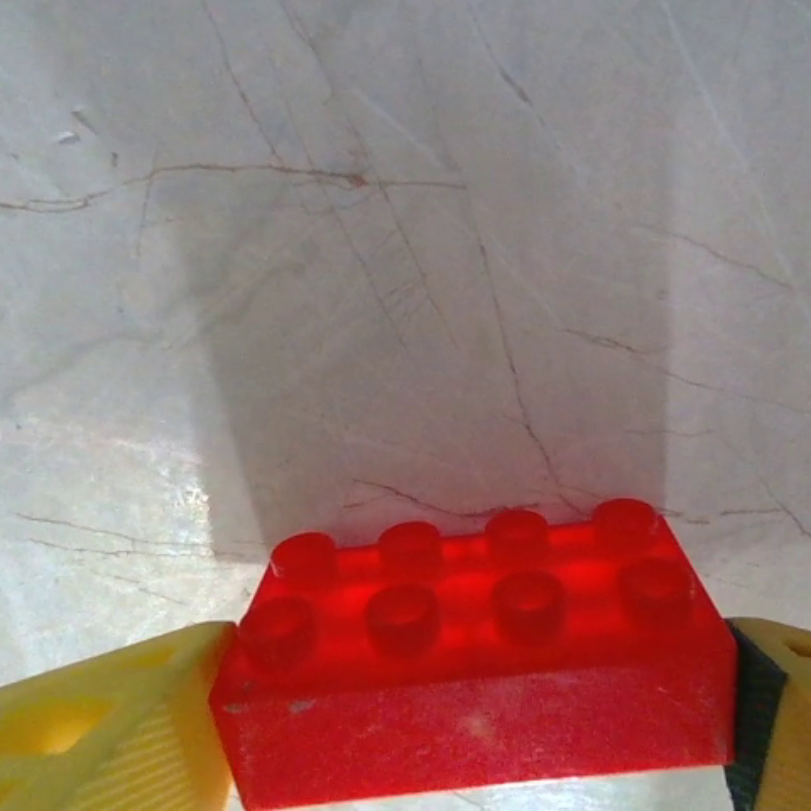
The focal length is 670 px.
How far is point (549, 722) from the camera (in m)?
0.08
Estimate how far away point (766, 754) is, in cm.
7.8
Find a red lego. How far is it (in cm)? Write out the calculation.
Pixel: (411, 663)
Endpoints: (217, 676), (725, 626)
Apparent span = √((725 − 217)² + (676 − 626)²) = 510 px
Physical span ≈ 6.3 cm
Distance = focal length × physical span ÷ apparent span = 670 × 6.3 ÷ 510 = 8.3 cm
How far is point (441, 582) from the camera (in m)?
0.09
